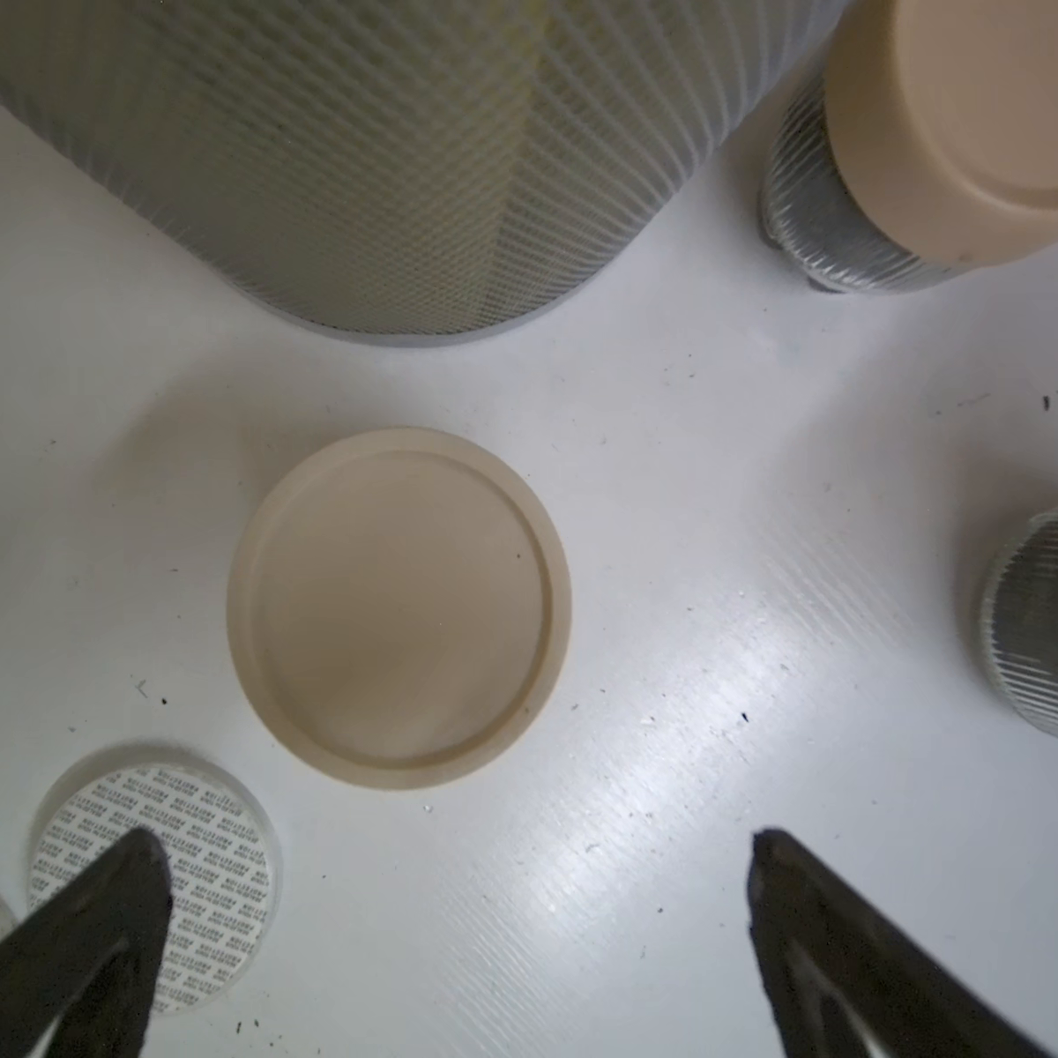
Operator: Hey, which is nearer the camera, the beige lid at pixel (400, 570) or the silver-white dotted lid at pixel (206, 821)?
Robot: beige lid
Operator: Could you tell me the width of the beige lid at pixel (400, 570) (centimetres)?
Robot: 7.7
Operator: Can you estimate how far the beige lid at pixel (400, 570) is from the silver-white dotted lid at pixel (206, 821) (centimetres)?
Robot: 14.3
